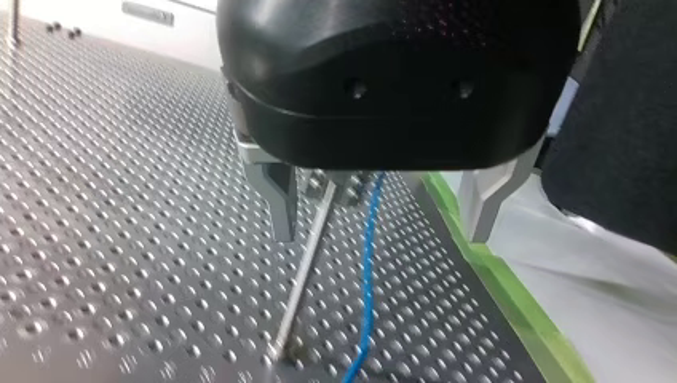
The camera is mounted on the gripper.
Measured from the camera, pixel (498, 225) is 0.613 meters away.
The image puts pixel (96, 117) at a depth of 0.503 meters.
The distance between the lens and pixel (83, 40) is 0.734 meters.
